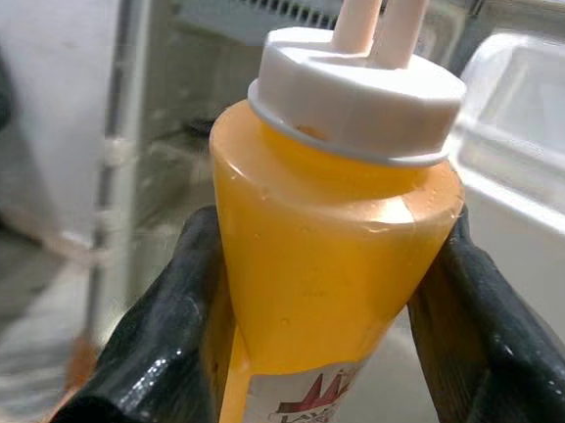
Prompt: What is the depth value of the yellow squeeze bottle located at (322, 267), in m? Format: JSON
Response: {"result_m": 0.063}

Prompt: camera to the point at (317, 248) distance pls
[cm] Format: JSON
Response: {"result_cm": 6.1}

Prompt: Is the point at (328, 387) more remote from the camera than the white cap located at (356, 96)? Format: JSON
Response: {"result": true}

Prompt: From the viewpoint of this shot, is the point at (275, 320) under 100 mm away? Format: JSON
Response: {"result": true}

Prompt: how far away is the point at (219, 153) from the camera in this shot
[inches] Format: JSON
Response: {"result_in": 2.5}

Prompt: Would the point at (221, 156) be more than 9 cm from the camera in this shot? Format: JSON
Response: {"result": false}

